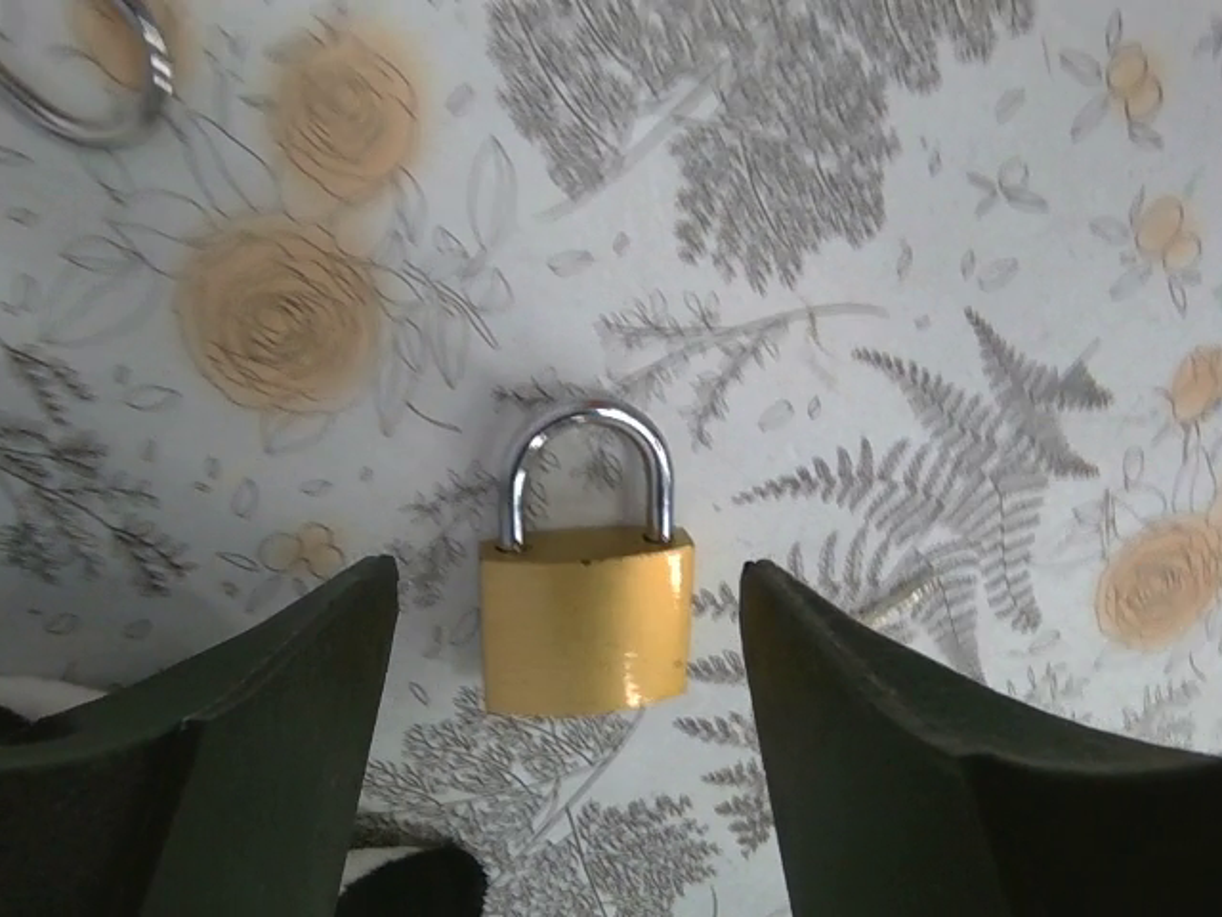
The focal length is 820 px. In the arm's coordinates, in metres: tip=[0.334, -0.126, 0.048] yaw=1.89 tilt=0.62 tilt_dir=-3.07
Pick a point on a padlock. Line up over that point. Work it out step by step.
Padlock: at (585, 587)
Spot straight below the gripper: (541, 502)
Gap right in the picture ≈ 0.008 m
Gap up in the picture ≈ -0.014 m
Picture right, in the arm's axes = (cos(yaw), sin(yaw)) = (cos(1.89), sin(1.89)) = (-0.314, 0.949)
Picture up, in the arm's axes = (-sin(yaw), cos(yaw)) = (-0.949, -0.314)
Move = gap right × picture right + gap up × picture up = 0.008 × (-0.314, 0.949) + (-0.014) × (-0.949, -0.314) = (0.011, 0.012) m
Target = tip + move = (0.334, -0.126) + (0.011, 0.012) = (0.345, -0.114) m
Distance to move = √(0.011² + 0.012²) = 0.016 m
Already lined up (within 0.02 m)? 0.016 < 0.02, so yes
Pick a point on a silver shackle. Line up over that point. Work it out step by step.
Silver shackle: at (602, 411)
Spot straight below the gripper: (541, 502)
Gap right in the picture ≈ 0.014 m
Gap up in the picture ≈ 0.021 m
Picture right, in the arm's axes = (cos(yaw), sin(yaw)) = (cos(1.89), sin(1.89)) = (-0.314, 0.949)
Picture up, in the arm's axes = (-sin(yaw), cos(yaw)) = (-0.949, -0.314)
Move = gap right × picture right + gap up × picture up = 0.014 × (-0.314, 0.949) + 0.021 × (-0.949, -0.314) = (-0.024, 0.007) m
Target = tip + move = (0.334, -0.126) + (-0.024, 0.007) = (0.310, -0.119) m
Distance to move = √((-0.024)² + 0.007²) = 0.025 m
Already lined up (within 0.02 m)? 0.025 ≥ 0.02, so no
